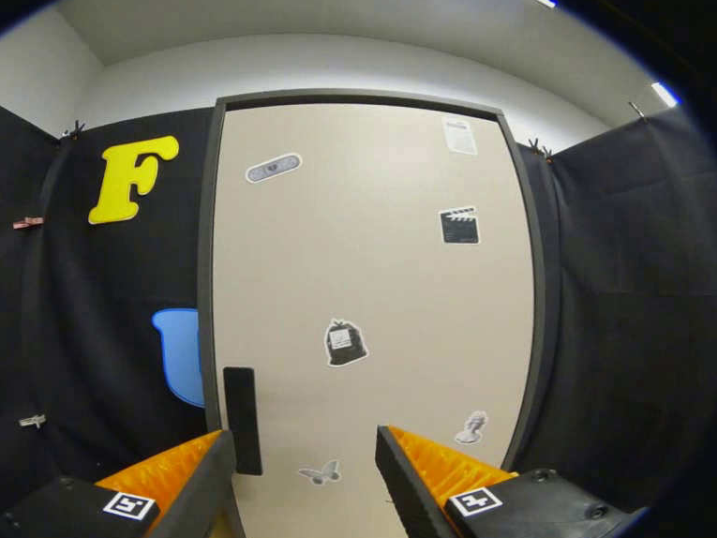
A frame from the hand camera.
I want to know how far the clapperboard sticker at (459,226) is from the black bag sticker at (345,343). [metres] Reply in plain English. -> roughly 0.182 metres
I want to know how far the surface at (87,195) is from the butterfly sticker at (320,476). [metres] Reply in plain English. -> roughly 1.009 metres
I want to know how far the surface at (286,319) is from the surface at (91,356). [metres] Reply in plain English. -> roughly 0.717 metres
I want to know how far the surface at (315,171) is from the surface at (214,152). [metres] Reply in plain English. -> roughly 0.123 metres
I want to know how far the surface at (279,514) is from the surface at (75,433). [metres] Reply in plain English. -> roughly 0.794 metres
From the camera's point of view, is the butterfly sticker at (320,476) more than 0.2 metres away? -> Yes
